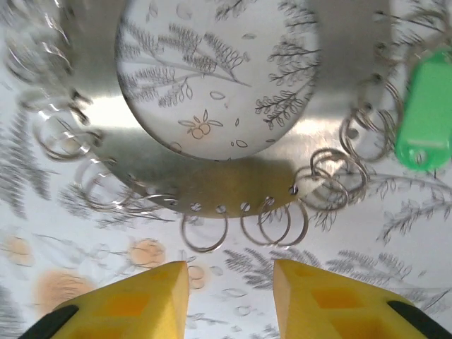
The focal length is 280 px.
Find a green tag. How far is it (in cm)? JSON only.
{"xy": [424, 106], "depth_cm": 11.2}
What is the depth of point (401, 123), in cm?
11.5
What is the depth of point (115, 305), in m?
0.070
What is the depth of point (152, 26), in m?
0.117
